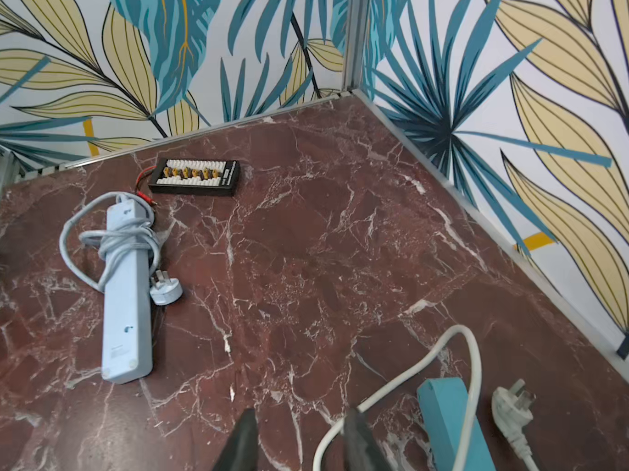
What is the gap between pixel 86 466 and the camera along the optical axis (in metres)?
0.288

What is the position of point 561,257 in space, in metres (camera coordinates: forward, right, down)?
(0.424, 0.325, 0.028)

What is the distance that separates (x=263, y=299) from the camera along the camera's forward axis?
0.402 metres

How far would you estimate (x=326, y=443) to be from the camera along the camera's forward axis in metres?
0.300

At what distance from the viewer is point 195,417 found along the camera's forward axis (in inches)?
12.51

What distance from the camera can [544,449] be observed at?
31.4 centimetres

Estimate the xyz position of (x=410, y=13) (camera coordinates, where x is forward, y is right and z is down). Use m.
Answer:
(0.553, 0.164, -0.355)

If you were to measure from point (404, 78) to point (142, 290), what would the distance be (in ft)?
1.855

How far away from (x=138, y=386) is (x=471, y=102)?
22.72 inches

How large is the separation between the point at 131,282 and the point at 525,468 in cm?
46.1

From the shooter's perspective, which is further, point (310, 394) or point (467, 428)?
point (310, 394)

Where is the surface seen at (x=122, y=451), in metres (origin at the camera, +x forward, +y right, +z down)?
(0.297, -0.196, 0.205)

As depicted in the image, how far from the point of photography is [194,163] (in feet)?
1.753

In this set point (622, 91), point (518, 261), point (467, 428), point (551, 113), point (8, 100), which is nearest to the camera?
point (467, 428)

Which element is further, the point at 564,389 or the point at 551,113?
the point at 551,113

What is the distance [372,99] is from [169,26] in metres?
0.433

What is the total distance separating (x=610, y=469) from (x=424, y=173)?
1.342 ft

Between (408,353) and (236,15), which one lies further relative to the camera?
(236,15)

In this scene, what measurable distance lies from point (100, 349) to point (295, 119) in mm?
506

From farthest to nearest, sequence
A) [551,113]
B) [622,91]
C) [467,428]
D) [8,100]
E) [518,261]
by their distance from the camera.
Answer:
1. [8,100]
2. [518,261]
3. [551,113]
4. [622,91]
5. [467,428]

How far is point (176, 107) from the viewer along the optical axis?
25.58 inches

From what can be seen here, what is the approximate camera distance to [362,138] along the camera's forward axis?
0.612 m

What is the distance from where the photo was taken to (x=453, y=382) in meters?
0.303
